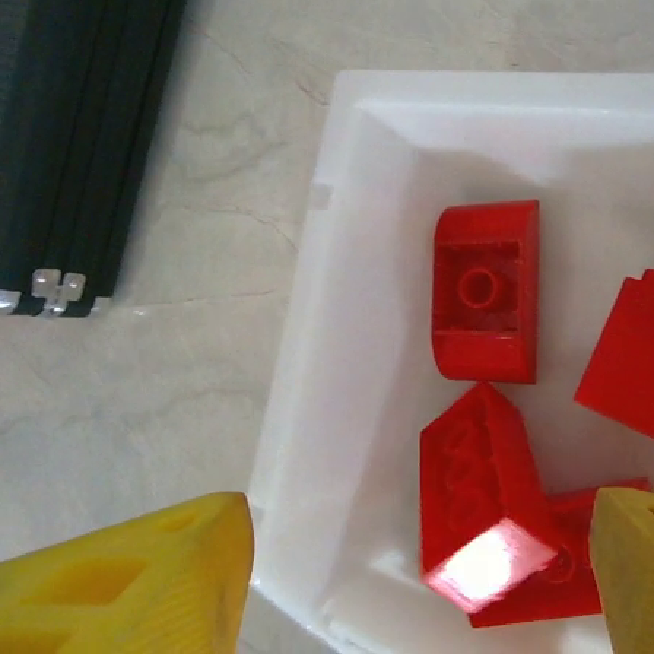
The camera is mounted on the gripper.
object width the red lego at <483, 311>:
3.5 cm
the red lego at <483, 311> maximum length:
5.9 cm
